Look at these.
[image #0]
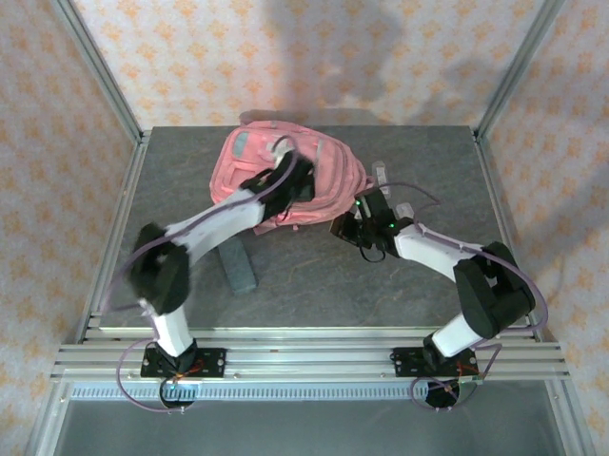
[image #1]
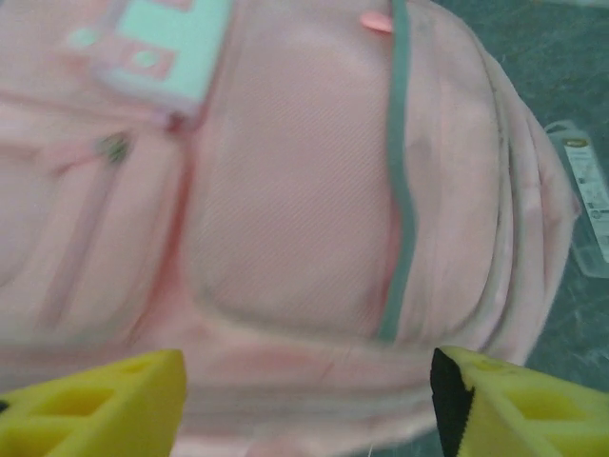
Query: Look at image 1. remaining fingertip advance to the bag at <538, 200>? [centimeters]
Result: 14.2 centimeters
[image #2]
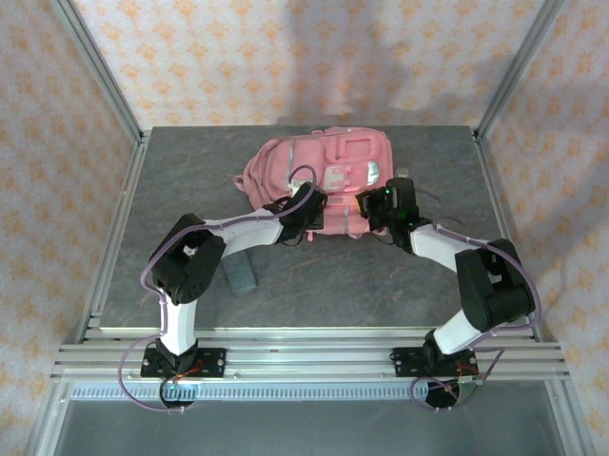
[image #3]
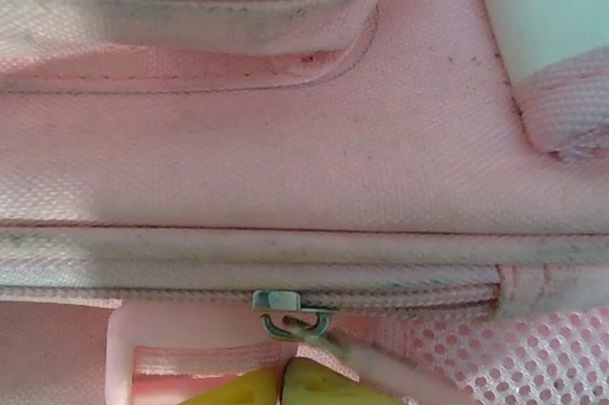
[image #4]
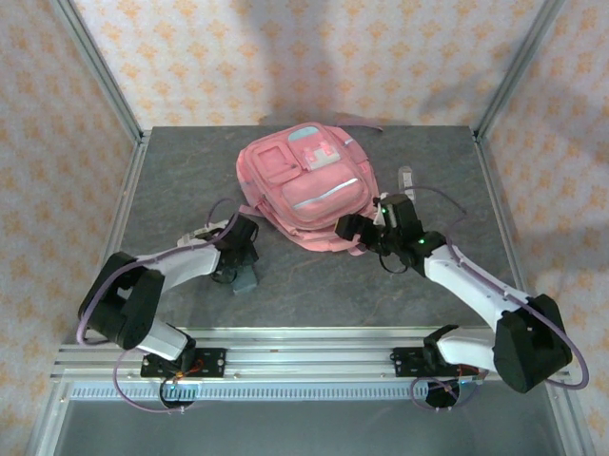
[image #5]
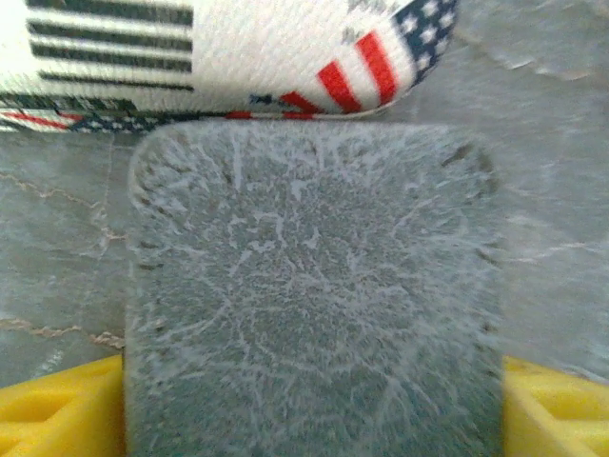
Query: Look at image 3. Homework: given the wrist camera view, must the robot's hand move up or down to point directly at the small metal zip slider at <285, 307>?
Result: up
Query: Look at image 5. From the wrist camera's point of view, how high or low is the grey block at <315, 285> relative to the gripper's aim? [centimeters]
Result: up 3.7 centimeters
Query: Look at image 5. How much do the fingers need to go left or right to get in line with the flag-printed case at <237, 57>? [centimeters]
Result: left 1.1 centimeters
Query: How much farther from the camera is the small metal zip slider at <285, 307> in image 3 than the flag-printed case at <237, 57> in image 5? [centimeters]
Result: 2.1 centimeters
